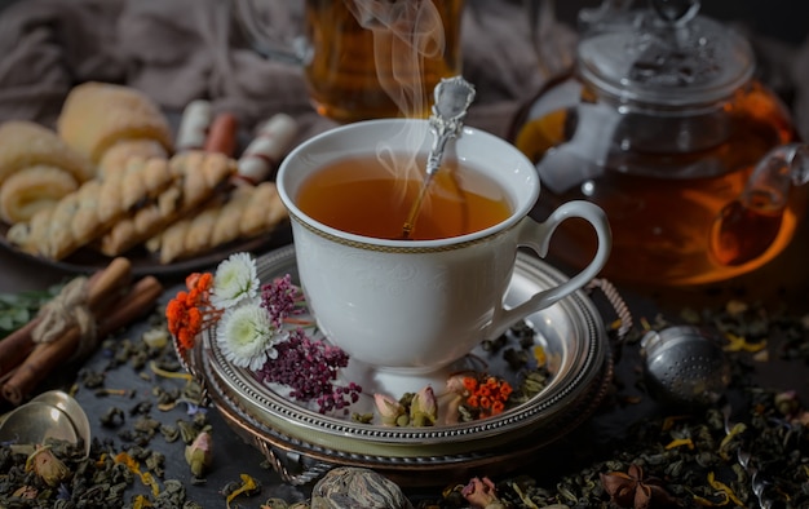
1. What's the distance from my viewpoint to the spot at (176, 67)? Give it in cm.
About 89.8 centimetres
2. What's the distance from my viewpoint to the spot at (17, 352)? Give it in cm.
About 63.0 centimetres
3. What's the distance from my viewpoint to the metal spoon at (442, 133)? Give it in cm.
About 59.8 centimetres
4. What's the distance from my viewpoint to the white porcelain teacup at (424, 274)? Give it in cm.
About 55.5 centimetres
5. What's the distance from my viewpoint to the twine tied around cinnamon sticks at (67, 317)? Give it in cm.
About 64.1 centimetres
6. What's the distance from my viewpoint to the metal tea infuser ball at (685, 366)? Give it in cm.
About 61.0 centimetres
